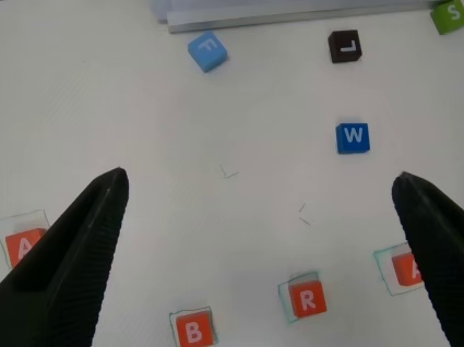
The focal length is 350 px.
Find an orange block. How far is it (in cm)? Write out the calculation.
Pixel: (308, 301)
Edge pixels: (304, 282), (311, 314)
Span in the image = √((311 - 304)² + (314 - 282)²) = 33 px
Real span ≈ 3.1 cm
Depth = focal length · real span / span in the image = 350 · 3.1 / 33 = 32.9 cm
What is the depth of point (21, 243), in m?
0.31
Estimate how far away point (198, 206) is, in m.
0.35
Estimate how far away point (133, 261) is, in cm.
33.8
